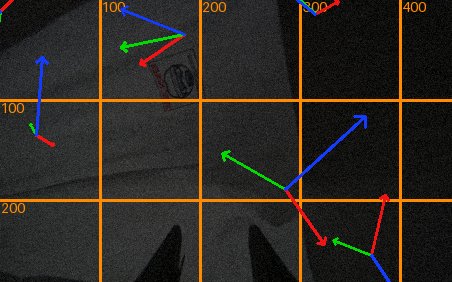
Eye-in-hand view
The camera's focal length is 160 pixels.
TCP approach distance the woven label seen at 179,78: 6.4 centimetres.
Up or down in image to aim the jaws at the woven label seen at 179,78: Up.
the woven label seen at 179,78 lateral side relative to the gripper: Left.
